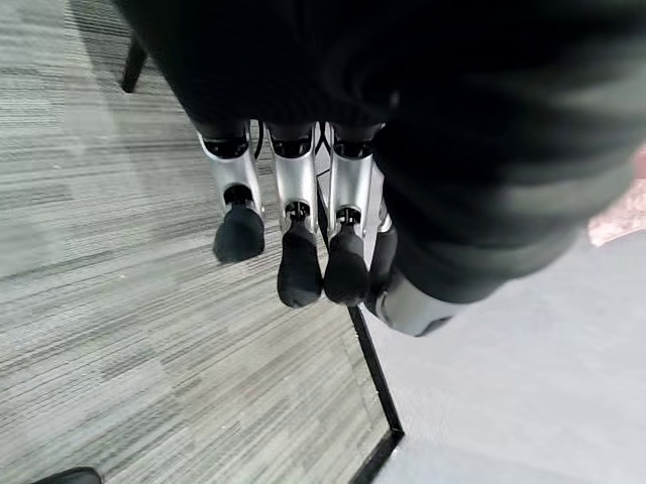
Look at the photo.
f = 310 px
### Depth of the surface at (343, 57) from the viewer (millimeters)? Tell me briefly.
Maybe 57 mm.

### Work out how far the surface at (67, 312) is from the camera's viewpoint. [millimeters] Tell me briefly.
466 mm, roughly.

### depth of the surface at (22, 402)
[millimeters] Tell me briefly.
Around 419 mm.

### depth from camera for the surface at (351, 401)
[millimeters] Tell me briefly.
Roughly 929 mm.

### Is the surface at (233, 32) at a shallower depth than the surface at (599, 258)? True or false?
True

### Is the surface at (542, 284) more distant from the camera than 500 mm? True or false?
True

